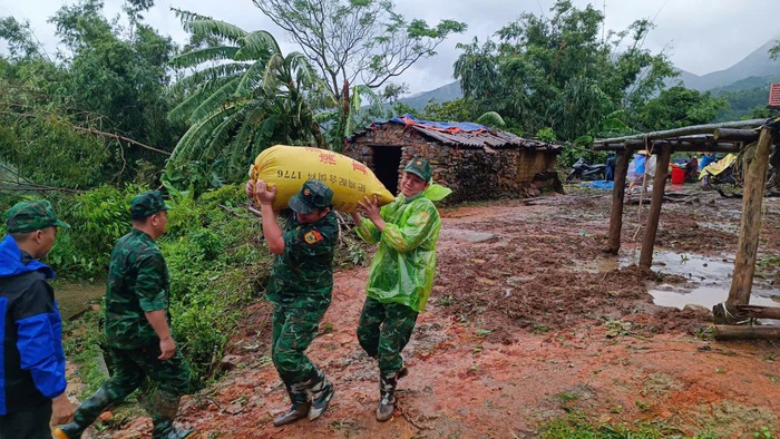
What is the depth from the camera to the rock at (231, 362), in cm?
441.2
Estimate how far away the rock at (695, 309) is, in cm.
475.4
